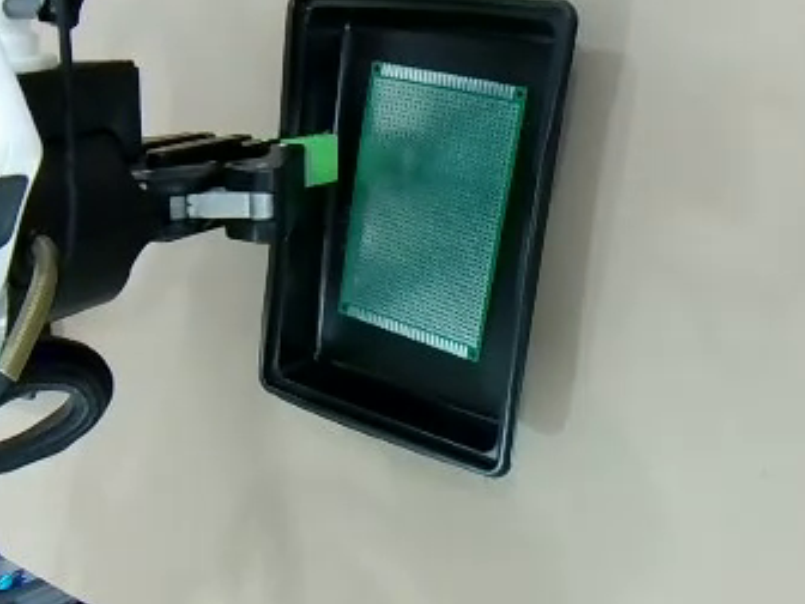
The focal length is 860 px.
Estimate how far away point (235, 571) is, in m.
0.512
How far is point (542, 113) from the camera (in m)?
0.294
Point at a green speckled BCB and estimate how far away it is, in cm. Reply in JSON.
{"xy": [427, 207], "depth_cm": 36.1}
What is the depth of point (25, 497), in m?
0.672
